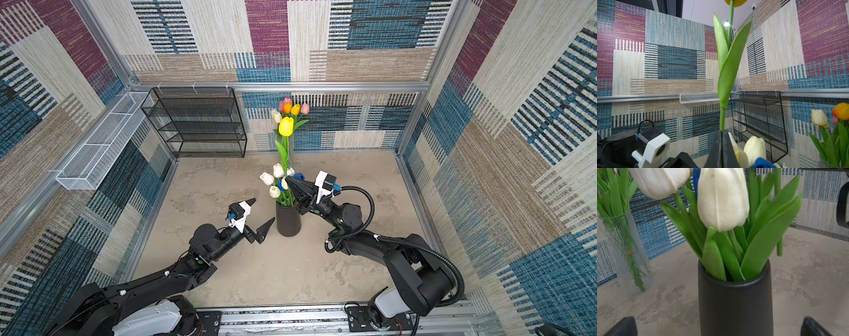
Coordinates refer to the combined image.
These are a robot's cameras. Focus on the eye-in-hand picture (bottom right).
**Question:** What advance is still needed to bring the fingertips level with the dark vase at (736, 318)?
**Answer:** Around 42 millimetres forward.

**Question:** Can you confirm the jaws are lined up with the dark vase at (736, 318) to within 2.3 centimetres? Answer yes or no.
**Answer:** no

